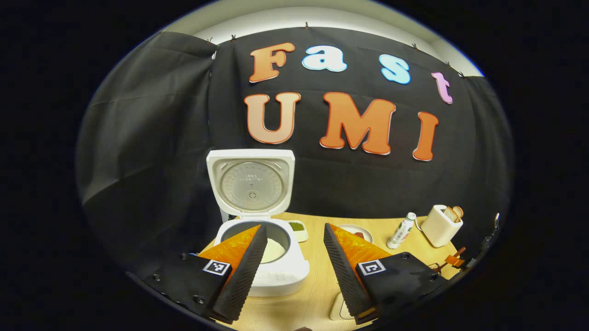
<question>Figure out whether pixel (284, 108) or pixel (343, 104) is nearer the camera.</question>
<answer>It looks like pixel (343, 104) is nearer.</answer>
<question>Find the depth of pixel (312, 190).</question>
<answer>That's 78.4 cm.</answer>
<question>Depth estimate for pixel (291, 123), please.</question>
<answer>About 71.2 cm from the camera.</answer>
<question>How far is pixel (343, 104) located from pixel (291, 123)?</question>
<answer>About 28.2 cm, straight-line.</answer>
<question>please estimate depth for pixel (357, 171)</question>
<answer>About 68.1 cm.</answer>
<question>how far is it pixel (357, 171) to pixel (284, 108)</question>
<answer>Somewhere around 51.5 cm.</answer>
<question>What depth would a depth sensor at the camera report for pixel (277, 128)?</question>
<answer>Somewhere near 74.6 cm.</answer>
